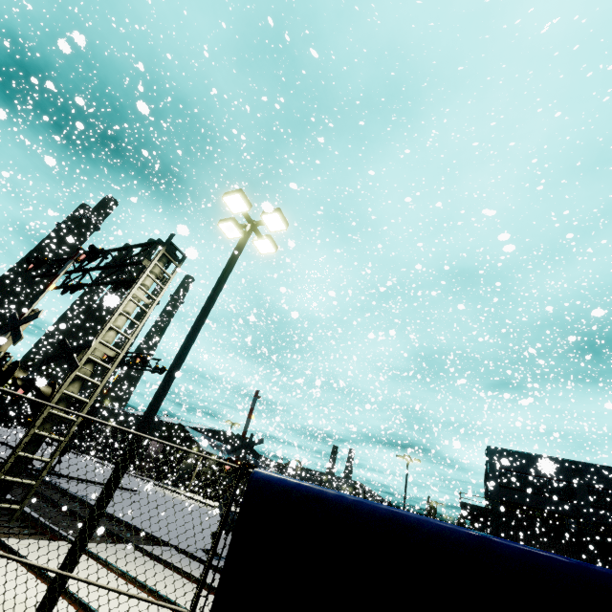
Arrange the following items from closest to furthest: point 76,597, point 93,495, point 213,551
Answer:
point 213,551 < point 76,597 < point 93,495

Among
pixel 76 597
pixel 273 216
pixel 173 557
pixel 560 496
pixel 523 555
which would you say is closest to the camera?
pixel 523 555

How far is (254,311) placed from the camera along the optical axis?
1438 centimetres

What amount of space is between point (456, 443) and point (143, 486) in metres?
39.5

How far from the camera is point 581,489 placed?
1283 inches

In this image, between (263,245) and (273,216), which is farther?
(263,245)

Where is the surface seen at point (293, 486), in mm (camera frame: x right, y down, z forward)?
(-168, 2346, 3982)

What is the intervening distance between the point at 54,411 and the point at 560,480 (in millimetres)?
46329

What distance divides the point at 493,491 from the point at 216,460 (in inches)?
1692

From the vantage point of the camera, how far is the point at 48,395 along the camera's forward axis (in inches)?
272

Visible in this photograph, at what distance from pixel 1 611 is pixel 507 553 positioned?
7.91m

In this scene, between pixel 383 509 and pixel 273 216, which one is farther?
pixel 273 216

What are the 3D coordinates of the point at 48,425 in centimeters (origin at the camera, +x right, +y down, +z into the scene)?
(-620, 287, 737)

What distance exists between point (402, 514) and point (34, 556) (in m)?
9.75

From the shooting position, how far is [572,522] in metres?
31.6

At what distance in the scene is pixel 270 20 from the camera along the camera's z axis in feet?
17.7

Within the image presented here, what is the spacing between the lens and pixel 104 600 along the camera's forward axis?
261 inches

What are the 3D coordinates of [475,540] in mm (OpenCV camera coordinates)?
(1665, 2303, 3002)

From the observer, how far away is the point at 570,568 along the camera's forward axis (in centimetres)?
267

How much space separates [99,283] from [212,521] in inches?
909

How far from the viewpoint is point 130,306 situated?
9203 millimetres

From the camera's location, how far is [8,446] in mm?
29734

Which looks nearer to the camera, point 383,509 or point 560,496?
point 383,509
